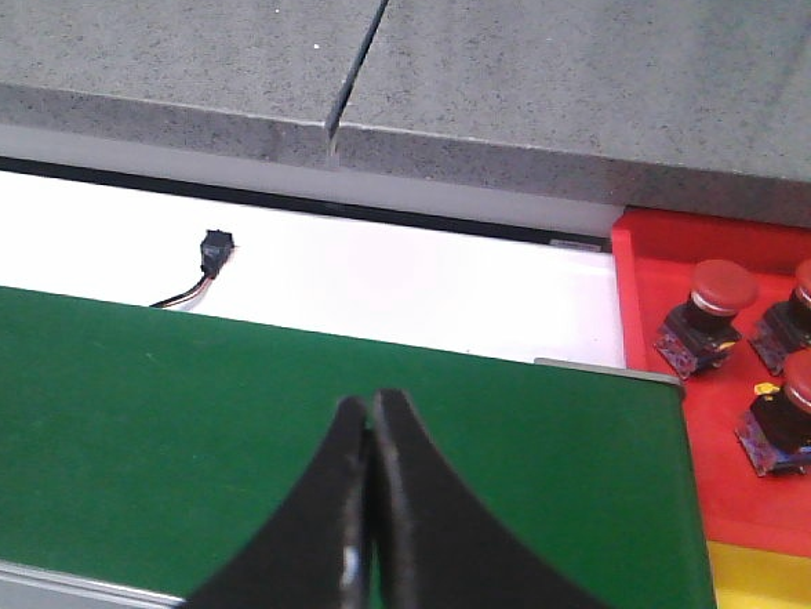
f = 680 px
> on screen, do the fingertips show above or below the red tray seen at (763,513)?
Above.
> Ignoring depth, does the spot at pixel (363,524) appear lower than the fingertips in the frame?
Yes.
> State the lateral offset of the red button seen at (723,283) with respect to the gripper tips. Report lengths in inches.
8.1 in to the right.
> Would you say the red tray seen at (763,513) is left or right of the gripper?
Right.
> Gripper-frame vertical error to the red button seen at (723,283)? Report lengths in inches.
3.2 in down.
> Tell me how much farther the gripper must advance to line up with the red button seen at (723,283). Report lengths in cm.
27.5 cm.
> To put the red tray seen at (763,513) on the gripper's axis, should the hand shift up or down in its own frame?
Down.
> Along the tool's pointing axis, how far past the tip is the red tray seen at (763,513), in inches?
8.4 in.
